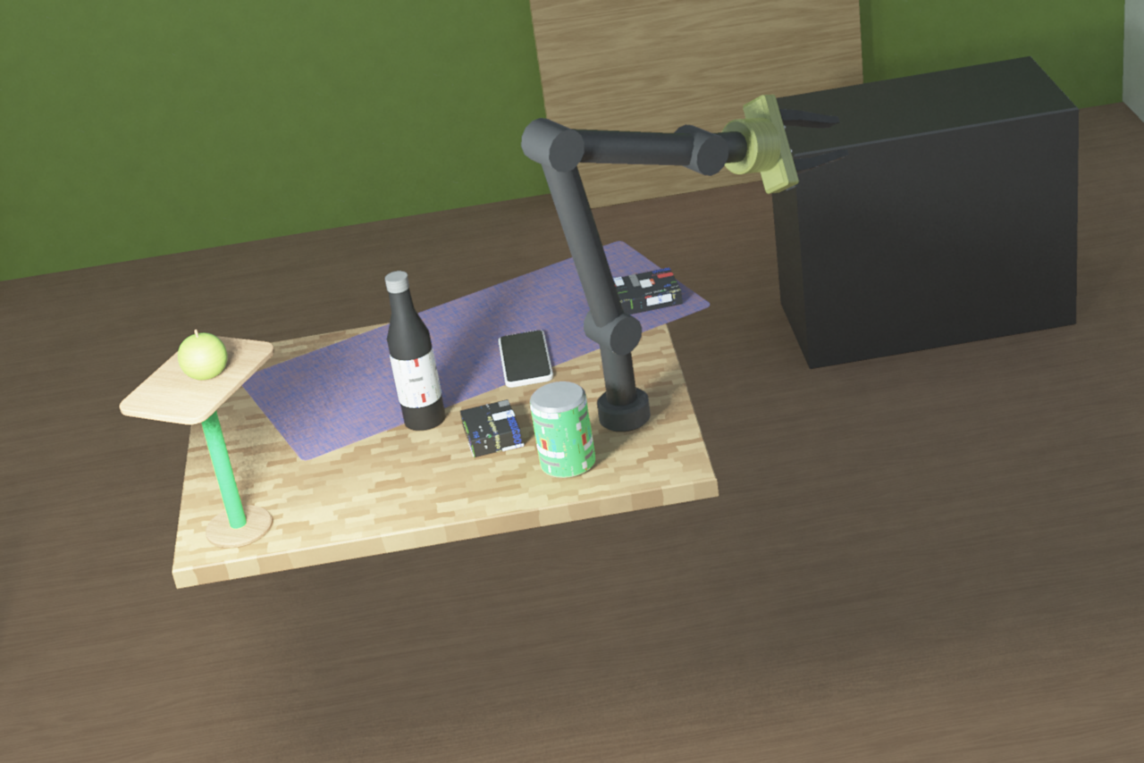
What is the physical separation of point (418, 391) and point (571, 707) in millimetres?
1097

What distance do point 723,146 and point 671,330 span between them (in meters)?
2.201

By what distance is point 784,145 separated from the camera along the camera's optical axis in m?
2.519

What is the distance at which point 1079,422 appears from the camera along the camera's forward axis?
13.309ft

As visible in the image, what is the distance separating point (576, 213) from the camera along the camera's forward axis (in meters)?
2.359

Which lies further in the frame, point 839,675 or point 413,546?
point 839,675

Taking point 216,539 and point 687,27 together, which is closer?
point 216,539

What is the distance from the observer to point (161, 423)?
14.967 feet

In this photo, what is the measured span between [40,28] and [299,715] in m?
2.343

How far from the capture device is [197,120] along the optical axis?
518.6 cm

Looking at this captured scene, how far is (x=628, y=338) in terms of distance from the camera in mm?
2476

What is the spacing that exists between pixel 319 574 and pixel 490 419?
148.4 centimetres

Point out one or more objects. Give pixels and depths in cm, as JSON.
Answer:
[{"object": "box", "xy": [491, 428], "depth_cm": 254.0}]

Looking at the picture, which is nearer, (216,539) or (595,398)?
(216,539)

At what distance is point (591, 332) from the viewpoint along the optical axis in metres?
2.489

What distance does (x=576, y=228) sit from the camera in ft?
7.782

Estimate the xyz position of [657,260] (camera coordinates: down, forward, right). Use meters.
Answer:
(-0.323, 4.959, 0.228)

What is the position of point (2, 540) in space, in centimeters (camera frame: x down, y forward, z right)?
(36.0, 421.1, -129.1)
